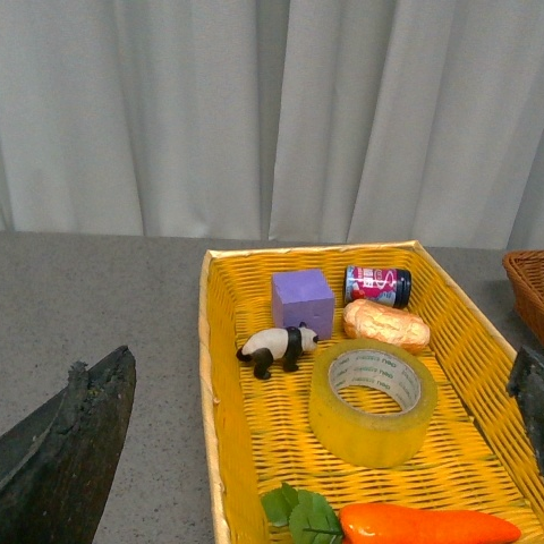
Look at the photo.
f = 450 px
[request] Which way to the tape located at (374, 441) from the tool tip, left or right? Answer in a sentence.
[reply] Relative to my fingers, the tape located at (374, 441) is on my right.
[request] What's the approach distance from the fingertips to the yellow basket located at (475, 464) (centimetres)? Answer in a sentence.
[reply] Along where the gripper points, the separation between its tips and the yellow basket located at (475, 464) is 18.0 centimetres.
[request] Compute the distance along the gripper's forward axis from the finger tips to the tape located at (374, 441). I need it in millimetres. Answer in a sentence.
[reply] Only counting the approach direction, the tape located at (374, 441) is forward of the fingertip plane by 174 millimetres.
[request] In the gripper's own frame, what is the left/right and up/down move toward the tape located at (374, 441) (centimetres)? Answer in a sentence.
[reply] The in-plane displacement from the gripper axis to the tape located at (374, 441) amounts to 7.0 centimetres right and 23.3 centimetres down.
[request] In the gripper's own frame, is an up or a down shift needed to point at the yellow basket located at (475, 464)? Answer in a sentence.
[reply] To aim directly at the yellow basket located at (475, 464), the end effector must shift, in its own frame, down.
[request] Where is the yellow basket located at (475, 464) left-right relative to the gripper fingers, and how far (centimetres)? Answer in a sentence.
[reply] I need to move sideways to line up with the yellow basket located at (475, 464), and the move is 16.4 centimetres right.
